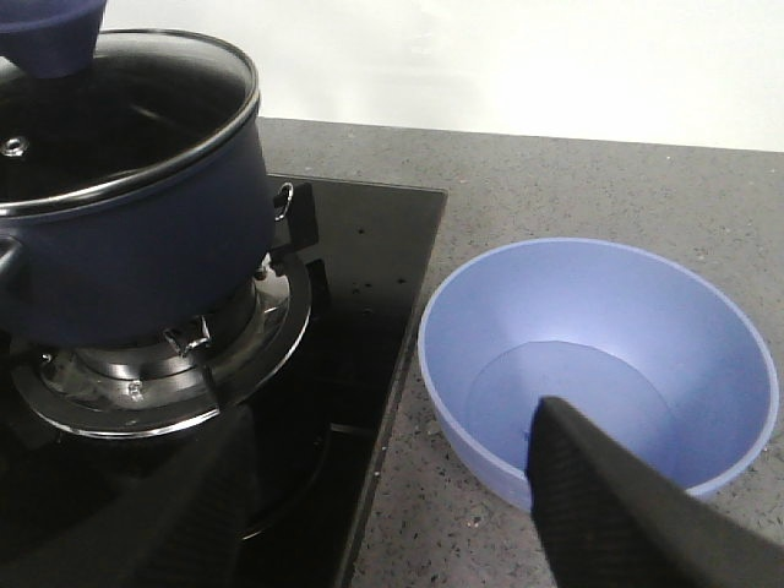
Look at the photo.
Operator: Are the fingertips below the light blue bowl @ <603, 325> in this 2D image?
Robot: Yes.
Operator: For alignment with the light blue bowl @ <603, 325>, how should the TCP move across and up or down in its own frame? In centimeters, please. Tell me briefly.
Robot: Go 11.7 centimeters right and 7.0 centimeters down.
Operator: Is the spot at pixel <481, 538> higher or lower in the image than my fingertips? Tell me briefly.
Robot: In the image, the spot at pixel <481, 538> appears lower than the fingertips.
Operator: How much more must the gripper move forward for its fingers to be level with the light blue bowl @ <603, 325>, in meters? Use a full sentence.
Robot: In the pointing direction, the distance still to close between the jaws and the light blue bowl @ <603, 325> is 0.205 meters.
